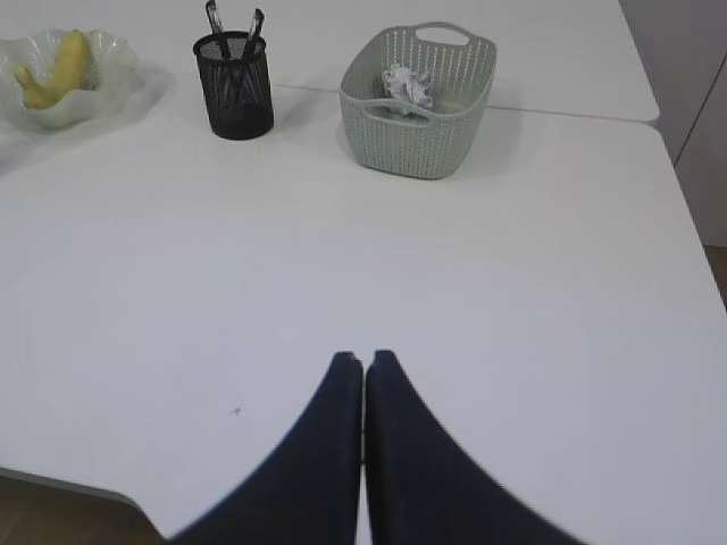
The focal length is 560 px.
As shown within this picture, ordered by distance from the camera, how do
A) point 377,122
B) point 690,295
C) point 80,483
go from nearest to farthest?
point 80,483 < point 690,295 < point 377,122

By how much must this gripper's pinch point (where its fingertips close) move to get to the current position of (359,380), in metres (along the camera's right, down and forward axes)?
(0.000, -0.002, -0.021)

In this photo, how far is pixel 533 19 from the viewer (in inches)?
37.34

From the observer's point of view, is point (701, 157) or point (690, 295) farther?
point (701, 157)

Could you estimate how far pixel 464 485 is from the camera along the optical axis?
0.07 metres

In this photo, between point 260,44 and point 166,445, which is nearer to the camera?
point 166,445

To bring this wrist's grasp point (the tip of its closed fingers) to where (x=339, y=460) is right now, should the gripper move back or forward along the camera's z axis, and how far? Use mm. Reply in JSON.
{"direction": "back", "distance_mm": 44}

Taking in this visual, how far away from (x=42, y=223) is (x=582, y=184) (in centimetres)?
57.0

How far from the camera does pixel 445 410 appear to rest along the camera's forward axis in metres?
0.41

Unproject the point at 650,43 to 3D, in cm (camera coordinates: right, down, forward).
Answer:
(61.6, -44.8, 121.8)

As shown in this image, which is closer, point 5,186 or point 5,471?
point 5,471

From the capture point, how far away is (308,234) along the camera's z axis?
558 mm

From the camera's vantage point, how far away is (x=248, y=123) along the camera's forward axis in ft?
2.21

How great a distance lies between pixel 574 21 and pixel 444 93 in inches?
14.30

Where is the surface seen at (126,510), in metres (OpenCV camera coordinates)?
(-0.161, 0.176, 0.379)

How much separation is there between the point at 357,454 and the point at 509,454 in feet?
1.10

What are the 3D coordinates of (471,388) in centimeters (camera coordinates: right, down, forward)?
(8.1, 10.6, 42.8)

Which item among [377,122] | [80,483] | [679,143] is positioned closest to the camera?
[80,483]

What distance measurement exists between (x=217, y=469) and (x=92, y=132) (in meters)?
0.49

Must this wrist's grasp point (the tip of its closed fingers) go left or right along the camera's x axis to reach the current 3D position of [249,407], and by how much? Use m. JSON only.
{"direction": "left", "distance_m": 0.086}

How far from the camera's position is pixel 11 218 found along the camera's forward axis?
1.876ft

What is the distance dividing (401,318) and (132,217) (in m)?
0.30

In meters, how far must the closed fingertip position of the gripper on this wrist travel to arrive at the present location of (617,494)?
0.33

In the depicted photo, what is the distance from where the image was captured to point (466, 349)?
456mm

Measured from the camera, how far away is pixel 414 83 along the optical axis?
68.9 cm

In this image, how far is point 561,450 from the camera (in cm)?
39.4

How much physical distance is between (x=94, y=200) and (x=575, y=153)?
0.55 metres
